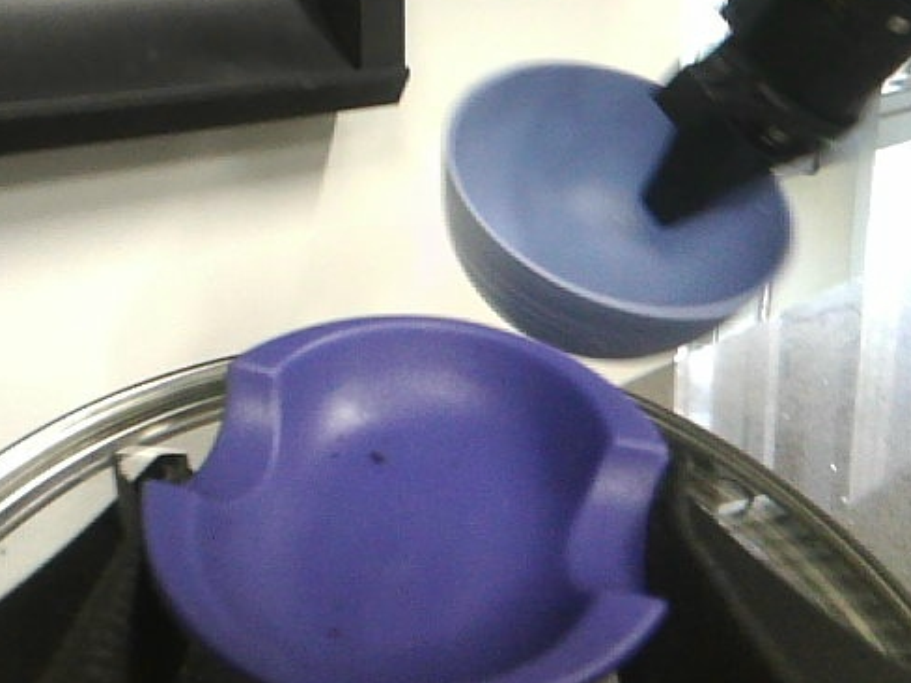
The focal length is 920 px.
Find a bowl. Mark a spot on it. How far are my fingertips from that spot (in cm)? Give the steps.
Where the fingertips would meet: pixel (408, 524), depth: about 11.6 cm
Bowl: pixel (553, 152), depth: about 40.8 cm
Forward = object depth - fingertip depth = 40.8 - 11.6 = 29.2 cm
Right of the fingertips: about 6.3 cm
Down from the fingertips: about -8.2 cm
Straight-line distance = sqrt(forward^2 + right^2 + down^2) = sqrt(29.2^2 + 6.3^2 + (-8.2)^2) = 31.0 cm
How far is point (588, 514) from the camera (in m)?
0.10
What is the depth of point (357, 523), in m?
0.10
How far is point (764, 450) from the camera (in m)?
0.73
